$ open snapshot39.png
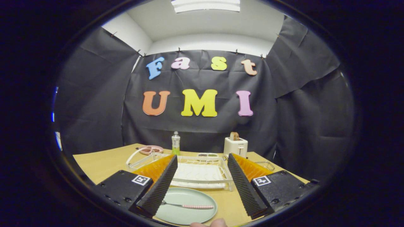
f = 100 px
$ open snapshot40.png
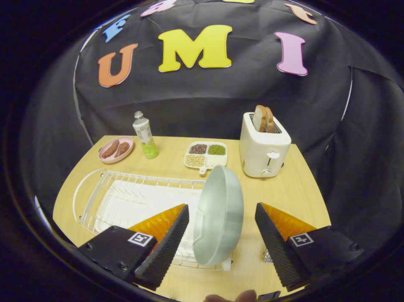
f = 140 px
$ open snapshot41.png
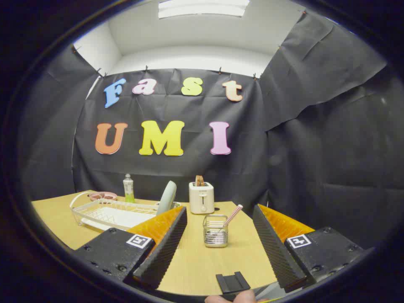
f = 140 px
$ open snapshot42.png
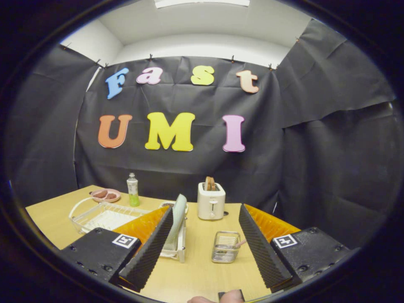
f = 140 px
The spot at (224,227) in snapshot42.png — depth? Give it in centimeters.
Approximately 49.2 centimeters
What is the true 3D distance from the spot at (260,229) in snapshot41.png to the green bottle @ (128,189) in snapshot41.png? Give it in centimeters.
Approximately 77.1 centimeters
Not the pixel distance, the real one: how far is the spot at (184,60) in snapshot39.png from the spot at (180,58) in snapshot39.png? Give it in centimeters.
Approximately 8.3 centimeters
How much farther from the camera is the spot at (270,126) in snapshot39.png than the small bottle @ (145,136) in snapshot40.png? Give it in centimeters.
46.7 centimeters
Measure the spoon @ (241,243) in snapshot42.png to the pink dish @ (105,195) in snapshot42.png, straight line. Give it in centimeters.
Approximately 83.6 centimeters
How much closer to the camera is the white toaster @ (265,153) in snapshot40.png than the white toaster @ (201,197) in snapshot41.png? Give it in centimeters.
26.7 centimeters
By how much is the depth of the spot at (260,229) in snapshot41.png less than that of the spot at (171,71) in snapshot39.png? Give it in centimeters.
92.4 centimeters
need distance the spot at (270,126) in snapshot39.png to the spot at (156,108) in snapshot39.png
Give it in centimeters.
Approximately 124.1 centimeters
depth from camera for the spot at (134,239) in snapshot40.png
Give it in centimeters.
Approximately 6.1 centimeters
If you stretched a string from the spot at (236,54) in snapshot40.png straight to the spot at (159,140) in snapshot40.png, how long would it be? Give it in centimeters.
Approximately 60.6 centimeters
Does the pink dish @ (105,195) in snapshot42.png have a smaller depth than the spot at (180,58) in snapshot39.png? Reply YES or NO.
YES
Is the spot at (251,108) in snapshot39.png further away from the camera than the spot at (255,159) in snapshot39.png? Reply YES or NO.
YES
